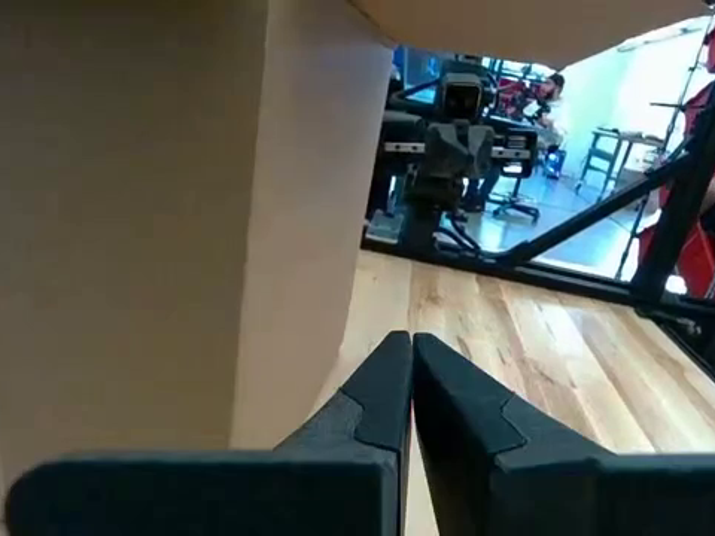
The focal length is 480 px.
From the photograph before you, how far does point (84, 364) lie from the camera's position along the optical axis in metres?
0.20

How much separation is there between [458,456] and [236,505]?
4.5 centimetres

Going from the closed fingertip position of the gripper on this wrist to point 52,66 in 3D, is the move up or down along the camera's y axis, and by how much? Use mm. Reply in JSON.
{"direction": "up", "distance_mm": 84}

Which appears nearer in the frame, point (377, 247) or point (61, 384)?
point (61, 384)

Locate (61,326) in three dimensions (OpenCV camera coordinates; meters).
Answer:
(-0.117, 0.023, 0.193)

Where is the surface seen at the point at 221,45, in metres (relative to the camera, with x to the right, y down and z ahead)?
(-0.042, -0.069, 0.150)

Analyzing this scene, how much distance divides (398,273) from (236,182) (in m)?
0.52

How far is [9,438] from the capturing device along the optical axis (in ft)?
0.73

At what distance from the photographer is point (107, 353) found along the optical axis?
19.6 centimetres

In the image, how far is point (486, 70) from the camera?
587 millimetres

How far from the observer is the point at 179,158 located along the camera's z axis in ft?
0.54

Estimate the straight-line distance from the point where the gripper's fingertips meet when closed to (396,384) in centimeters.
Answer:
3.2

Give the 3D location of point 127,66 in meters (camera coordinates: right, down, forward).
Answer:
(-0.072, -0.063, 0.153)

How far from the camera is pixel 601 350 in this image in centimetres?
55.7

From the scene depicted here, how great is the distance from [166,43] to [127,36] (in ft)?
0.04

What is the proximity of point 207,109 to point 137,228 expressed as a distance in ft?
0.17

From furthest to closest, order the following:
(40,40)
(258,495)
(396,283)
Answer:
(396,283), (40,40), (258,495)

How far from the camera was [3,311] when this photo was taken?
0.20 metres

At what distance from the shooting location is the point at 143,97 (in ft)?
0.51

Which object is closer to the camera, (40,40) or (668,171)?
(40,40)

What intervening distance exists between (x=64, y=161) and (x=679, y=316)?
0.85 meters

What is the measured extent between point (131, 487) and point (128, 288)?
166 mm

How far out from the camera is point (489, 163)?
0.57 meters

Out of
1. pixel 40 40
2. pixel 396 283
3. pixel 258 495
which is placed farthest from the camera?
pixel 396 283

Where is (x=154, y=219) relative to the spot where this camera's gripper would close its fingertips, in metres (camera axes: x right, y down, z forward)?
(-0.085, -0.037, 0.064)

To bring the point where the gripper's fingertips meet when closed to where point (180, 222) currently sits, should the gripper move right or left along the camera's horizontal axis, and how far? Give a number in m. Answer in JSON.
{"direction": "left", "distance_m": 0.076}

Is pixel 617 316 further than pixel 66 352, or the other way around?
pixel 617 316
